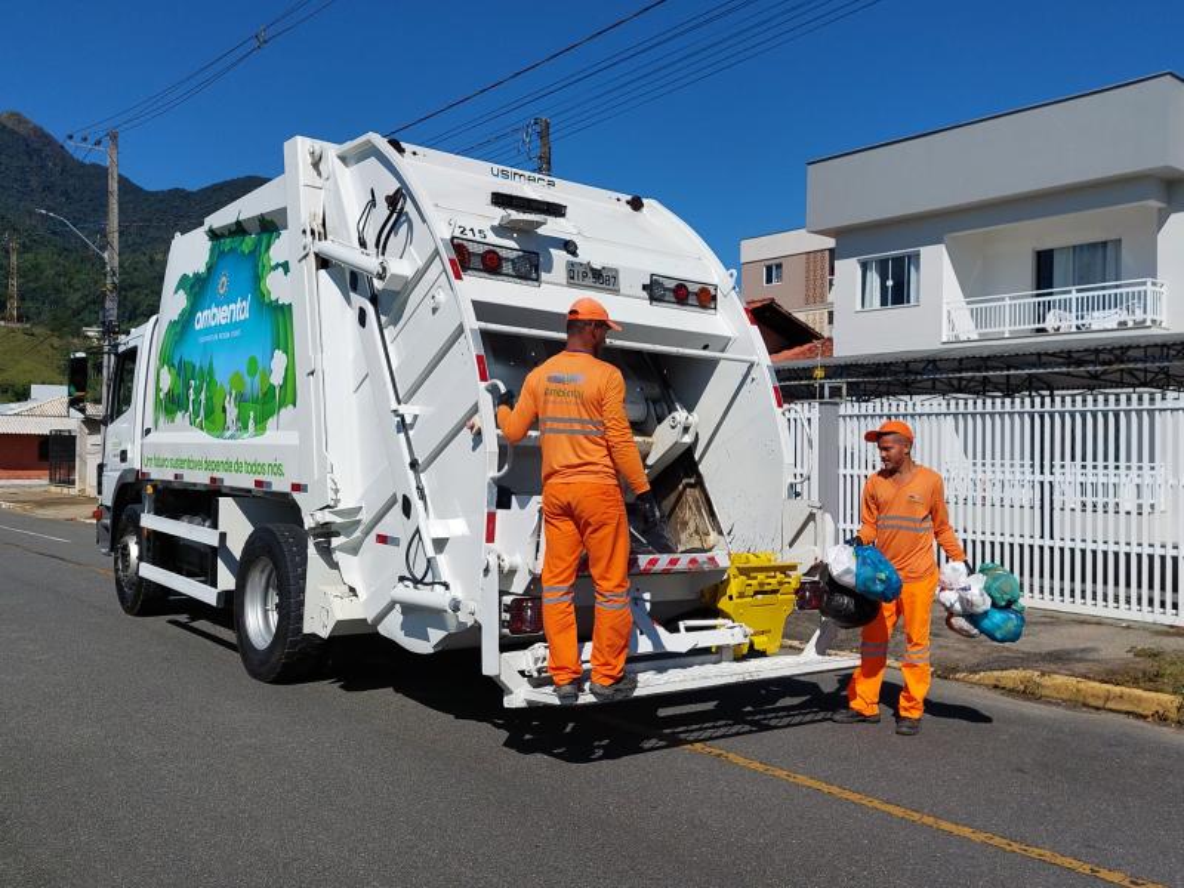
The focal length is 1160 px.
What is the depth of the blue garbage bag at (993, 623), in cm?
623.4
